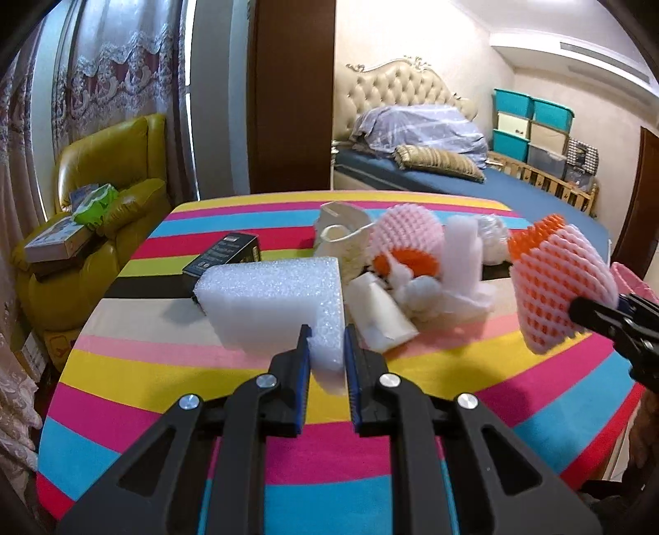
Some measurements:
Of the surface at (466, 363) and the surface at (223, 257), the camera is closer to the surface at (466, 363).
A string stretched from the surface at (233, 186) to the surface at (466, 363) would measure 160.4 cm.
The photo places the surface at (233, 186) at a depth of 147.7 cm.
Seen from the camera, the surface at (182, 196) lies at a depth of 150.5 cm.
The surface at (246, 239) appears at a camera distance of 26.6 cm.
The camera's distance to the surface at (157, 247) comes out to 34.0 cm.
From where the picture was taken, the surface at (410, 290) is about 20.7 cm away.
